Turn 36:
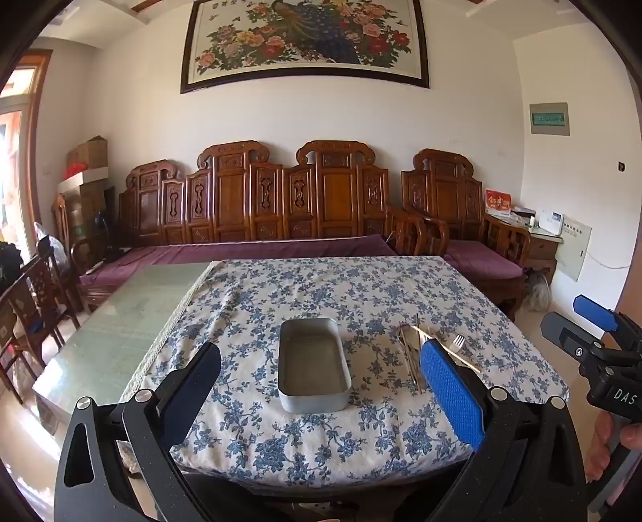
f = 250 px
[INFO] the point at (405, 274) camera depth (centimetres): 85.0
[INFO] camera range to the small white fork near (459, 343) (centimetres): 49.6
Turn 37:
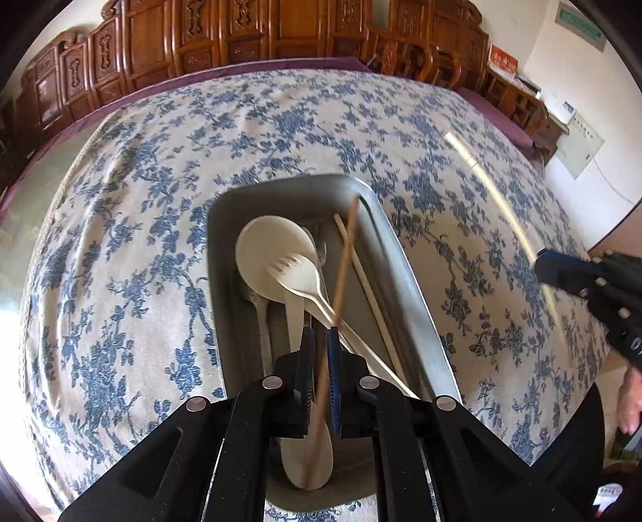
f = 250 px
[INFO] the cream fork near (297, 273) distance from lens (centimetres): 15.6
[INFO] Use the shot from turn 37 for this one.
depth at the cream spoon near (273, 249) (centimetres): 16.2
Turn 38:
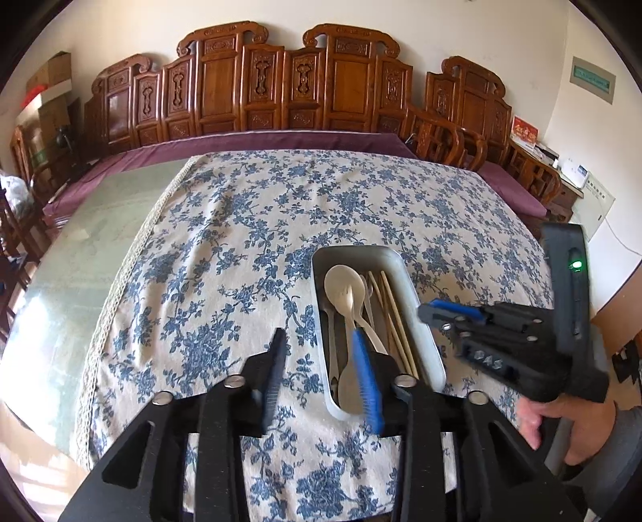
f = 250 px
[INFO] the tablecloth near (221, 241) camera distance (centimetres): 39.0
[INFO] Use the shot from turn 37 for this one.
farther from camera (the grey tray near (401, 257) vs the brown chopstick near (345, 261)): brown chopstick
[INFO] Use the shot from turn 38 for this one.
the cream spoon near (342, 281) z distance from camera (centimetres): 30.3
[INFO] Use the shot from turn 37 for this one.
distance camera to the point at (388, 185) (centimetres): 25.8
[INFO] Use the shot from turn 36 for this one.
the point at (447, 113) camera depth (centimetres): 137.2
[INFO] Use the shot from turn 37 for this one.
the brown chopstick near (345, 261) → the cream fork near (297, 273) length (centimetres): 5.2
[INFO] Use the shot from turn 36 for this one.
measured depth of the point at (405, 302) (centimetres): 68.4
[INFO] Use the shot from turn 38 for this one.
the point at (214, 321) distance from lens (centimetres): 29.2
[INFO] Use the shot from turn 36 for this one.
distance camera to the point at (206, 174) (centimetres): 147.8
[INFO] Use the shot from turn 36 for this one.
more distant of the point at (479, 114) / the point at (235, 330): point at (479, 114)
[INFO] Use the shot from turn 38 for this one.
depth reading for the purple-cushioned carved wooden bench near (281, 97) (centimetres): 103.1
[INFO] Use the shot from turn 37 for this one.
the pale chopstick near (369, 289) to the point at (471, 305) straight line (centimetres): 10.3
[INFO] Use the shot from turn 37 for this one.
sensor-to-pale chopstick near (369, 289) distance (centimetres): 19.4
